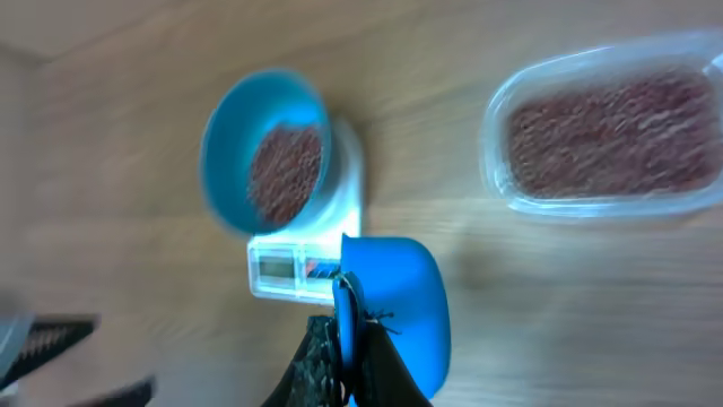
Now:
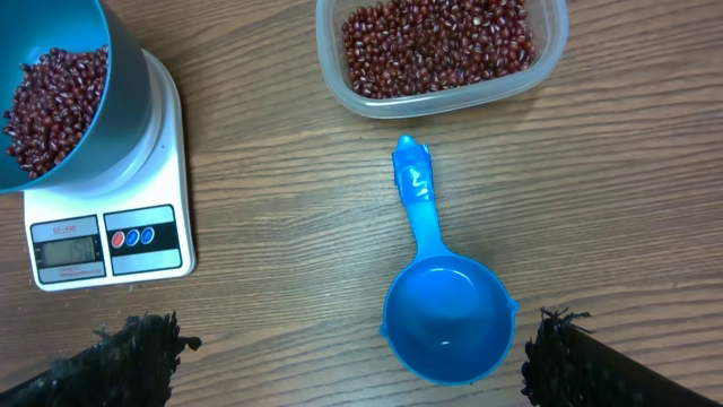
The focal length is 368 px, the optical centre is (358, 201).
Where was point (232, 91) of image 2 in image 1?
[404, 155]
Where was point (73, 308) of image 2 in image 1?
[277, 306]
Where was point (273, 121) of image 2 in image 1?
[437, 185]
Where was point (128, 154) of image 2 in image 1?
[325, 206]
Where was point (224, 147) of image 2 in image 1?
[394, 202]
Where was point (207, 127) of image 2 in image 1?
[382, 183]
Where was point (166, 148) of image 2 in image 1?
[351, 201]
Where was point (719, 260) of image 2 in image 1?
out of view
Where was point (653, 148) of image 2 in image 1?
out of view
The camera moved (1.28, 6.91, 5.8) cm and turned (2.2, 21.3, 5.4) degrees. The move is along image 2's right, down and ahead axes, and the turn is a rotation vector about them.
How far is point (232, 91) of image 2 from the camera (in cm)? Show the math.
Match in image 1: (404, 155)
Lens distortion: small
With the camera's turn undone = (404, 155) rotated by (-2.2, -21.3, -5.4) degrees = (261, 171)
Parallax in y = 171 − 91 = 80 px
Pixels from centre = 171 − 201 = -30 px
Depth = (focal length × move down − pixels from centre × move ahead) / parallax = (368 × 6.91 − (-30) × 5.8) / 80 = (2542.88 − (-174)) / 80 = 2716.88 / 80 = 34.0 cm
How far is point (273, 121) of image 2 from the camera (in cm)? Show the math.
Match in image 1: (437, 185)
Lens distortion: small
With the camera's turn undone = (437, 185) rotated by (-2.2, -21.3, -5.4) degrees = (298, 199)
Parallax in y = 199 − 121 = 78 px
Pixels from centre = 199 − 201 = -2 px
Depth = (focal length × move down − pixels from centre × move ahead) / parallax = (368 × 6.91 − (-2) × 5.8) / 78 = (2542.88 − (-11.6)) / 78 = 2554.48 / 78 = 32.7 cm
